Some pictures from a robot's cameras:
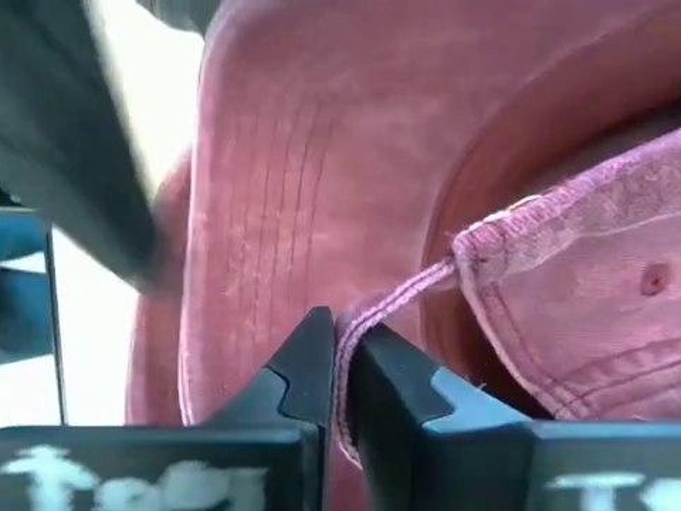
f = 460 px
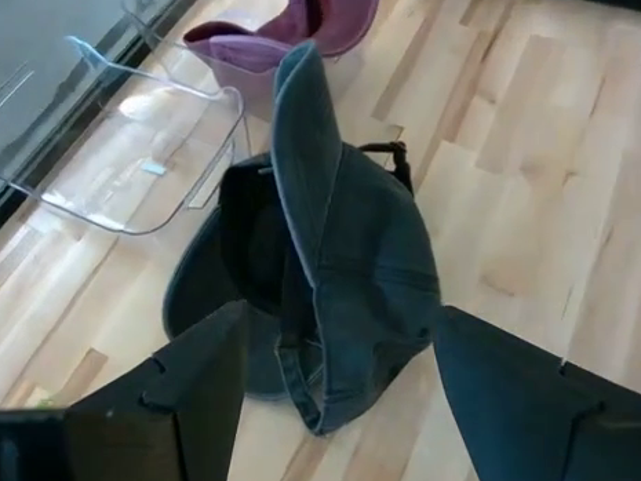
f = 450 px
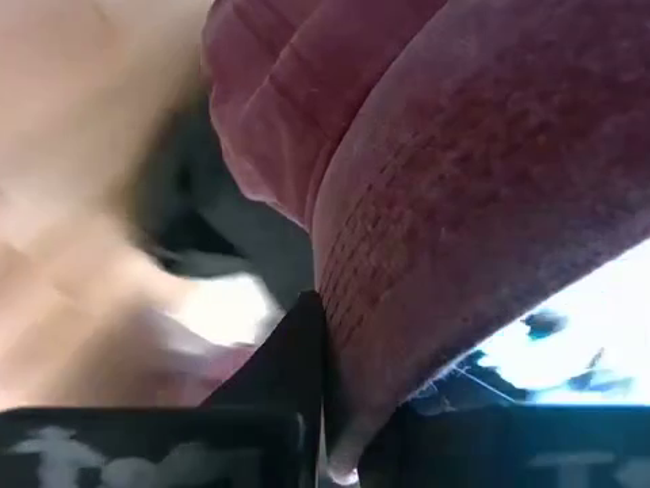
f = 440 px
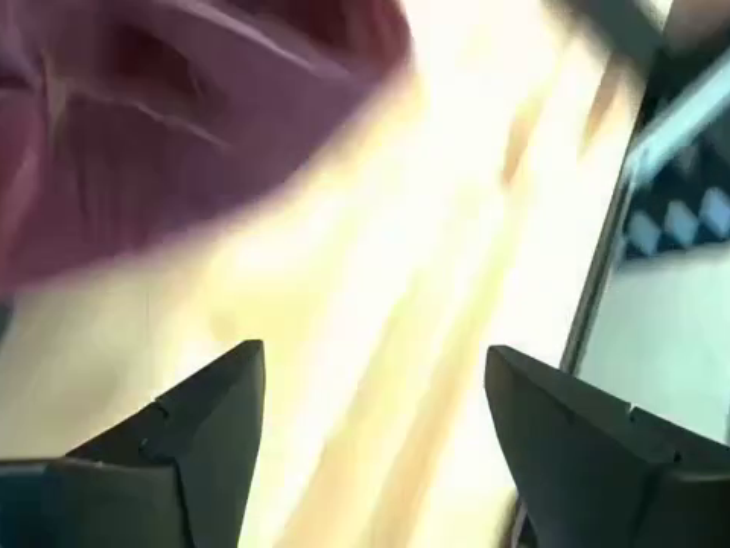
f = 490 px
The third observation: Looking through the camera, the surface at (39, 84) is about 10.8 inches away.
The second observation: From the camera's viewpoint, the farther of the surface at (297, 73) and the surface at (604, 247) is the surface at (604, 247).
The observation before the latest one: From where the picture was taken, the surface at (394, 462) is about 2.6 inches away.
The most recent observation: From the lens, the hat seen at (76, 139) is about 8.9 inches away.
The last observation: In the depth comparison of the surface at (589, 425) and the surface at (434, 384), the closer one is the surface at (589, 425).
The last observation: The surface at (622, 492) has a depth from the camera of 2.6 inches.
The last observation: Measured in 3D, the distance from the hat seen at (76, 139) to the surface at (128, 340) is 3.9 inches.
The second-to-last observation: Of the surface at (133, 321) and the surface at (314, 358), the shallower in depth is the surface at (314, 358).
